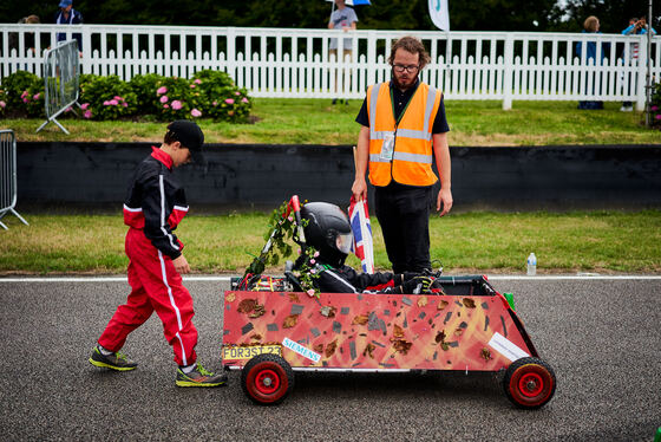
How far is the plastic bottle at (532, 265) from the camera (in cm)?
841.4
